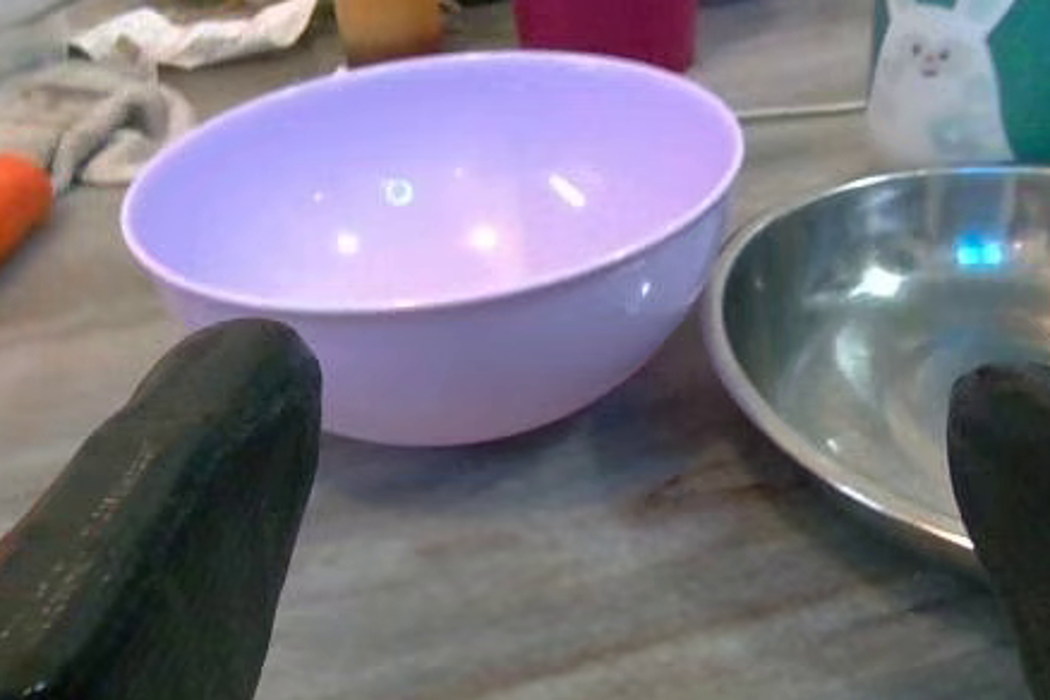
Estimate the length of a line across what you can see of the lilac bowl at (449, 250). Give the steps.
Physical span: about 10.8 cm
Edges: (166, 296), (727, 205)
Span in the image = sqrt((727 - 166)^2 + (296 - 205)^2) = 568 px
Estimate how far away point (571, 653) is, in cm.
18.1
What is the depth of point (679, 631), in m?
0.184
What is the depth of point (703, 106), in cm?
24.5
